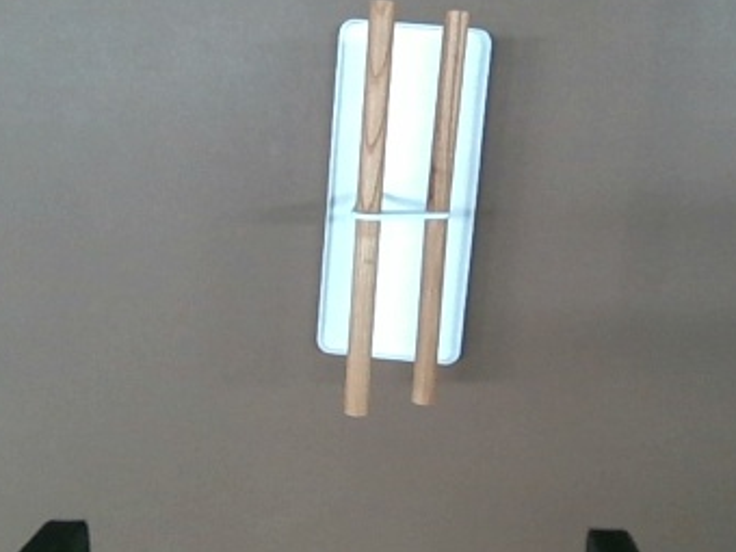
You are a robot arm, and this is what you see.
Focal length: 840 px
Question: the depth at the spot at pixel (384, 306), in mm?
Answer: Depth: 576 mm.

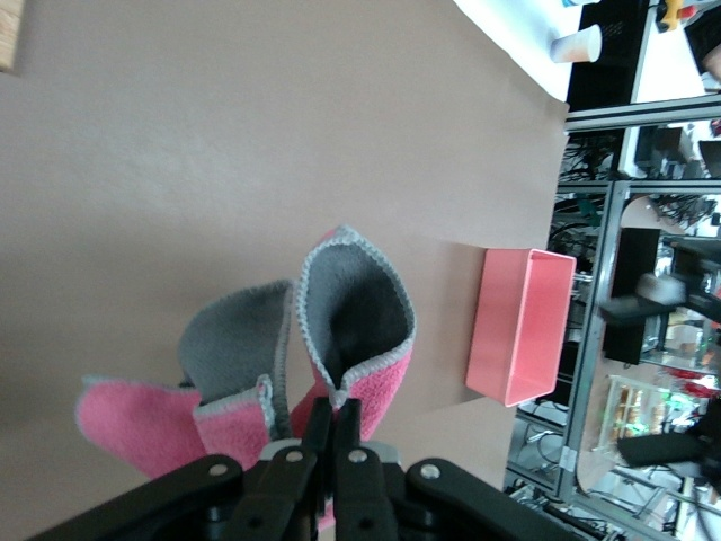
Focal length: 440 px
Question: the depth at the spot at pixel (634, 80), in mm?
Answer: Depth: 1761 mm.

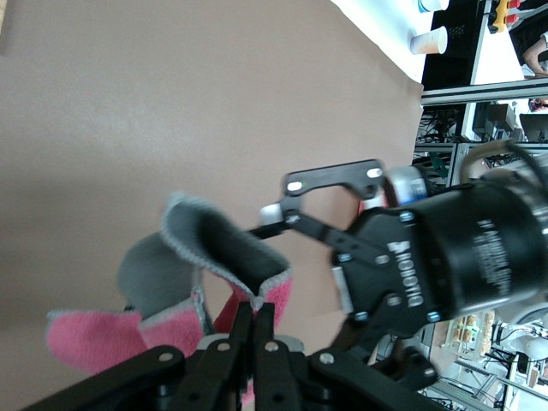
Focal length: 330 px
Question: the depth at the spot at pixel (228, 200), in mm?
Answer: Depth: 600 mm.

